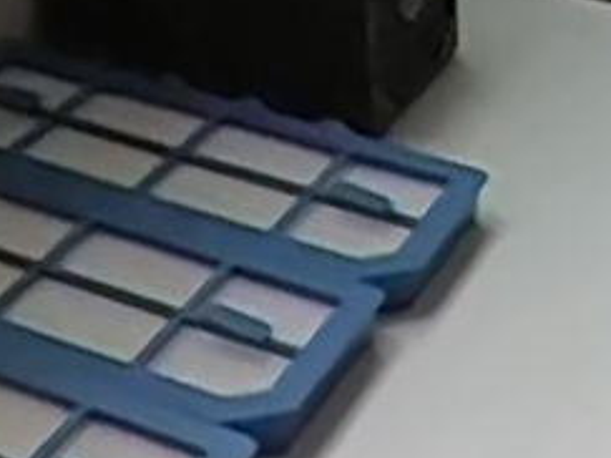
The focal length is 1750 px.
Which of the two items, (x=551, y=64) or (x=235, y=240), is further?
(x=551, y=64)

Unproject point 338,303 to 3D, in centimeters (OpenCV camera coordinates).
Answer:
(1.0, 2.4, 56.9)

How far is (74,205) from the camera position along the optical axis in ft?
1.983

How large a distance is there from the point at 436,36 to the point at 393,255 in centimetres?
17.7

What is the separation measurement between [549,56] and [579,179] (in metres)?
0.081

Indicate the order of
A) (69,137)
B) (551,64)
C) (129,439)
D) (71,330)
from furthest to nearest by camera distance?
1. (551,64)
2. (69,137)
3. (71,330)
4. (129,439)

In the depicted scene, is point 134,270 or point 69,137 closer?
point 134,270

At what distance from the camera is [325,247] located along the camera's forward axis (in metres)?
0.603

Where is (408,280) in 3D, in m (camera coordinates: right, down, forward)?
(0.033, 0.017, 0.575)

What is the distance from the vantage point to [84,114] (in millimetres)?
666

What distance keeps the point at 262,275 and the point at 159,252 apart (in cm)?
3.5

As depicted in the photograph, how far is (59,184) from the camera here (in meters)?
0.615

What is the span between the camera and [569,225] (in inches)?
37.58

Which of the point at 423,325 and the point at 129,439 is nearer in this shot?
the point at 129,439

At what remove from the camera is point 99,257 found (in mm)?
577

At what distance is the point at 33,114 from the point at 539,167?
13.51 inches

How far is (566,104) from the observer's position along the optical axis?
0.883 m

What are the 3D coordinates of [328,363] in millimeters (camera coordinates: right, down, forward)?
(7, 42, 558)

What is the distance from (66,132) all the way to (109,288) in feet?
0.354

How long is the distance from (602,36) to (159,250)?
1.041 ft

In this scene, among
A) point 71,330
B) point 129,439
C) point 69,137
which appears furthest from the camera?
point 69,137

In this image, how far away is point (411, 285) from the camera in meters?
0.578

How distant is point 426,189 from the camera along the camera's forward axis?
63.0 cm
